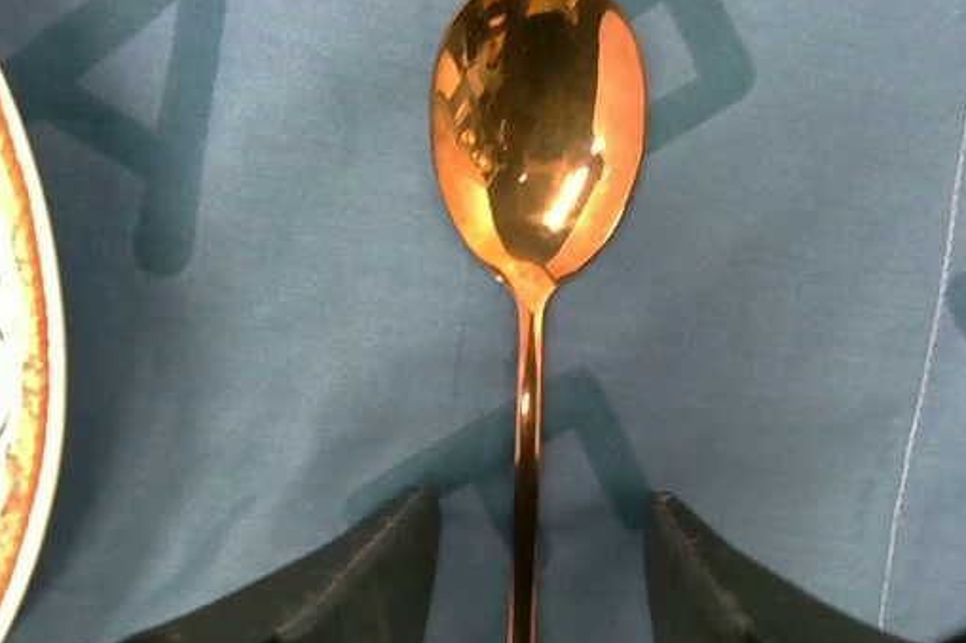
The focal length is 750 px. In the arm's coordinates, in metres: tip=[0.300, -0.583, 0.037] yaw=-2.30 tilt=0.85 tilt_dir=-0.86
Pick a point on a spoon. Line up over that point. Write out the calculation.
Spoon: pixel (539, 86)
Going straight down, the gripper lands at: (539, 504)
Offset right in the picture ≈ -0.002 m
Offset up in the picture ≈ 0.077 m
Picture right, in the arm's axes = (cos(yaw), sin(yaw)) = (cos(-2.30), sin(-2.30)) = (-0.666, -0.746)
Picture up, in the arm's axes = (-sin(yaw), cos(yaw)) = (0.746, -0.666)
Move = offset right · picture right + offset up · picture up = -0.002 · (-0.666, -0.746) + 0.077 · (0.746, -0.666) = (0.059, -0.050) m
Target = tip + move = (0.300, -0.583) + (0.059, -0.050) = (0.359, -0.633) m
Length of the move = √(0.059² + (-0.050)²) = 0.077 m
Lined up before moving (within 0.02 m)? 0.077 ≥ 0.02, so no
